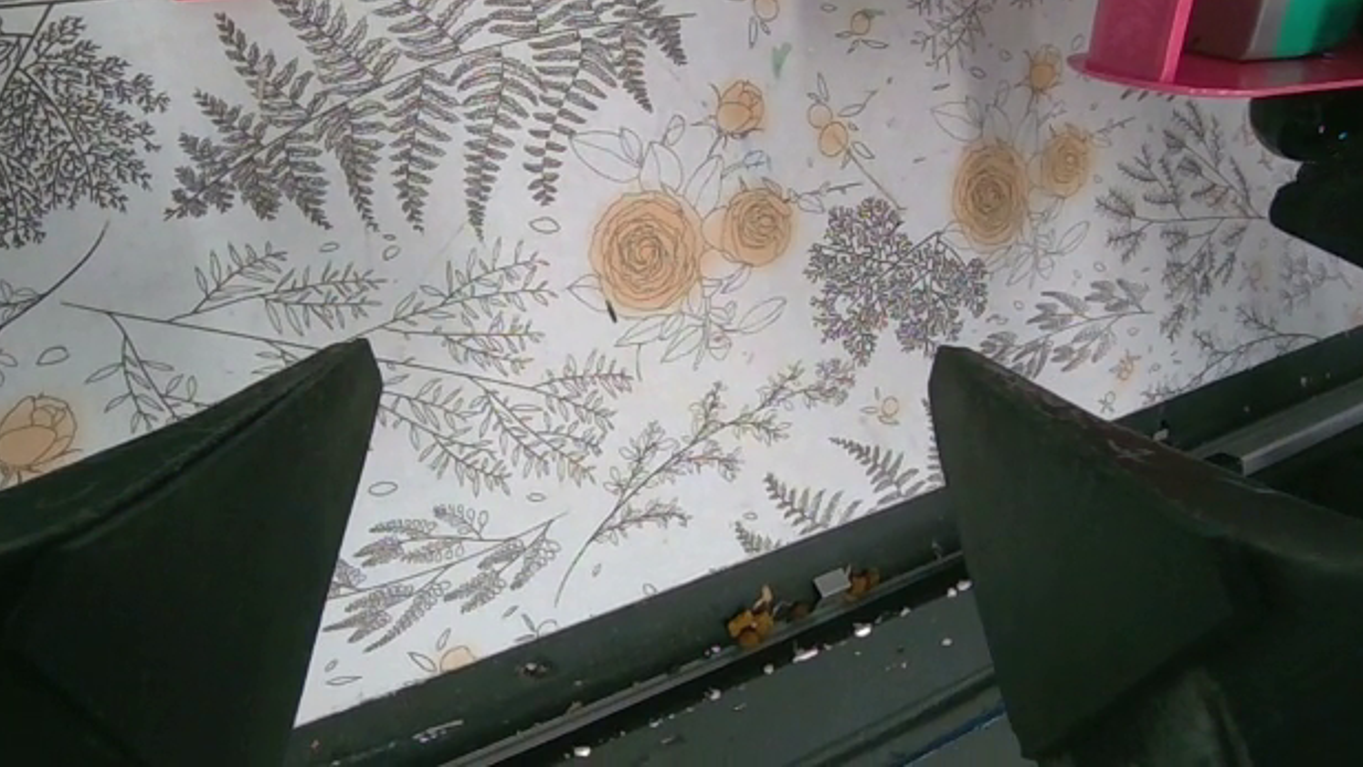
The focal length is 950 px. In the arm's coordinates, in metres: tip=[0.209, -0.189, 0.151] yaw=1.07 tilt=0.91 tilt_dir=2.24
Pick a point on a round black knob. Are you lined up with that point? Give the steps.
Round black knob: pixel (1304, 124)
Going straight down, the gripper lands at: (435, 285)
Offset right in the image ≈ 0.214 m
Offset up in the image ≈ 0.048 m
Image right, in the arm's axes = (cos(yaw), sin(yaw)) = (cos(1.07), sin(1.07)) = (0.480, 0.877)
Image up, in the arm's axes = (-sin(yaw), cos(yaw)) = (-0.877, 0.480)
Move = offset right * image right + offset up * image up = 0.214 * (0.480, 0.877) + 0.048 * (-0.877, 0.480) = (0.061, 0.211) m
Goal = tip + move = (0.209, -0.189) + (0.061, 0.211) = (0.270, 0.022) m
Distance to move = sqrt(0.061^2 + 0.211^2) = 0.220 m
Lined up (within 0.02 m)? 0.220 >= 0.02, so no
